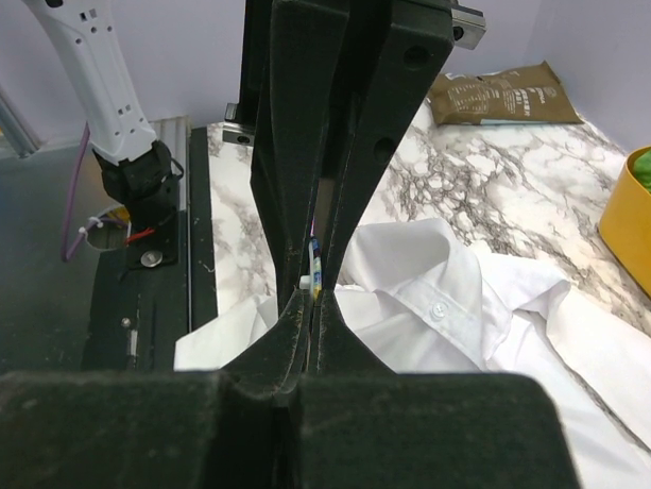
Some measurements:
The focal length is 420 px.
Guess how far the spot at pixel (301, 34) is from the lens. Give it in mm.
118mm.
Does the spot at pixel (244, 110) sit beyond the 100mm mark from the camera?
Yes.
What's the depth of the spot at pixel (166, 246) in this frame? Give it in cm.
60.5cm.
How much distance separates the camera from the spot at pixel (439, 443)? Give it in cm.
3.0cm.
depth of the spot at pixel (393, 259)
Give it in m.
0.426m.
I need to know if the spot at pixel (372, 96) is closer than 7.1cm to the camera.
No.
